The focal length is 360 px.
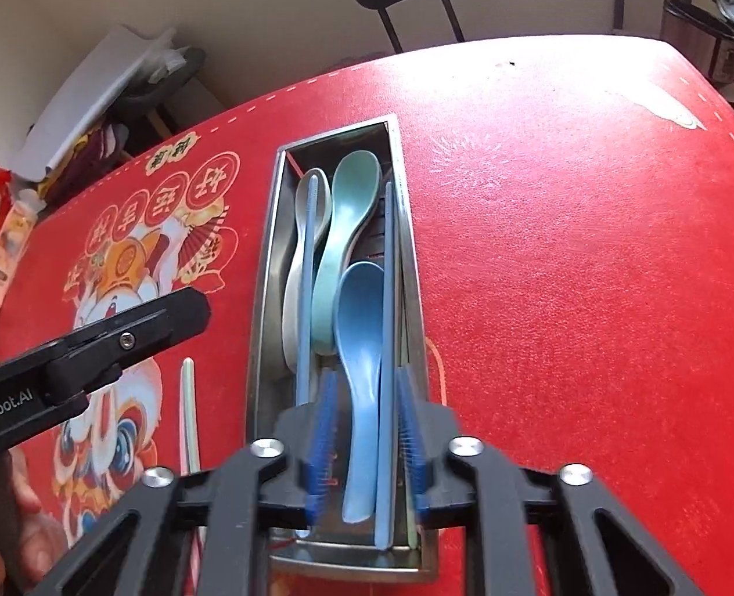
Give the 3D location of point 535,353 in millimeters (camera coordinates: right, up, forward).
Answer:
(94, -31, 185)

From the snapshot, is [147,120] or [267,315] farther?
[147,120]

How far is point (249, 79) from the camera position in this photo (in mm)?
1010

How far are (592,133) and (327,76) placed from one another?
30.4cm

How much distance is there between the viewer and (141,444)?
23.6 cm

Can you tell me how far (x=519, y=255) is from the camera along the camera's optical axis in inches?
8.34

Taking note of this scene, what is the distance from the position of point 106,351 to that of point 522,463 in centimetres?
19.3

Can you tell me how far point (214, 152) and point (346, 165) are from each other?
216 millimetres

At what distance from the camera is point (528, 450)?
0.540ft

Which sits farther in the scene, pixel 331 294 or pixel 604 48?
pixel 604 48

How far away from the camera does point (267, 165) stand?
1.067 ft

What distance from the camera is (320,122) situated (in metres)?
0.331

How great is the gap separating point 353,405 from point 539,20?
1.262 m

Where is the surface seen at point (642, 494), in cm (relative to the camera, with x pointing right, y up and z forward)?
(15.0, -10.7, 13.0)

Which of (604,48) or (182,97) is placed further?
(182,97)

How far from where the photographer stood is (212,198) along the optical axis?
0.332 meters

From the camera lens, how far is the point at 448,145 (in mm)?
267

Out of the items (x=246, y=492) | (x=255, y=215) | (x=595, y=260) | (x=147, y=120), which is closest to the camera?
(x=246, y=492)

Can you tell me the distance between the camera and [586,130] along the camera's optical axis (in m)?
0.235

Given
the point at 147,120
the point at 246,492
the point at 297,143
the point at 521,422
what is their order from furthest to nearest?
the point at 147,120
the point at 297,143
the point at 521,422
the point at 246,492

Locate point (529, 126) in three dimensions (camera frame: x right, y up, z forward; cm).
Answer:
(13.5, 14.2, 25.2)

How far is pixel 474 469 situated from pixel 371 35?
1192mm

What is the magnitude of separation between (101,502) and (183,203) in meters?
0.323
